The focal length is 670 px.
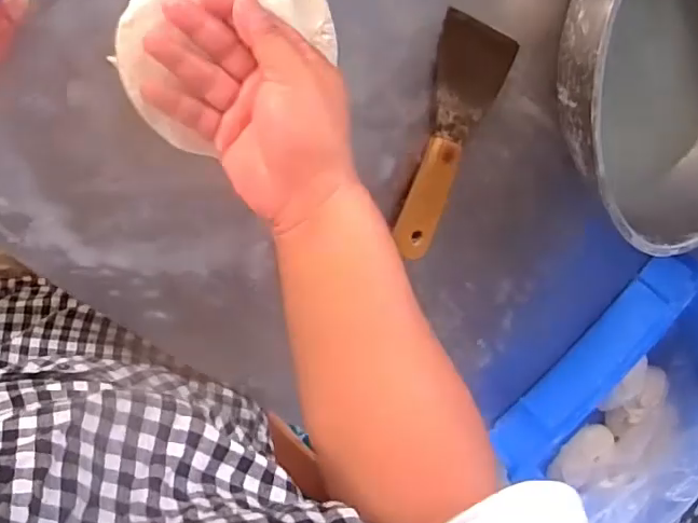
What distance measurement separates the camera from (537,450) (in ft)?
2.068

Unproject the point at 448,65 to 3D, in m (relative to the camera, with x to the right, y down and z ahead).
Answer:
(0.079, -0.140, 0.476)

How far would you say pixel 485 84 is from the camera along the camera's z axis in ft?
1.636

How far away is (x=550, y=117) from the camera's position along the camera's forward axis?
0.540 m

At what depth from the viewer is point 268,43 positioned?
37.2cm

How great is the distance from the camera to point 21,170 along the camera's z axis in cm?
40.2

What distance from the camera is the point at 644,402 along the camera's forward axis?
2.522 ft

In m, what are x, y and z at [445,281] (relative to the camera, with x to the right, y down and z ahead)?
(0.088, 0.019, 0.599)

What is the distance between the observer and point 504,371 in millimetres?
671

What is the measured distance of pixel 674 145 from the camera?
58.1cm

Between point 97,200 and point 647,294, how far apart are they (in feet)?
1.809

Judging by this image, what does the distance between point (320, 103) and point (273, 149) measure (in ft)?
0.127

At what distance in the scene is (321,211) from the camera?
1.247 ft

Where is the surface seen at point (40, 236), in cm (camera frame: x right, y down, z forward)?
(-21.4, -1.6, 42.8)
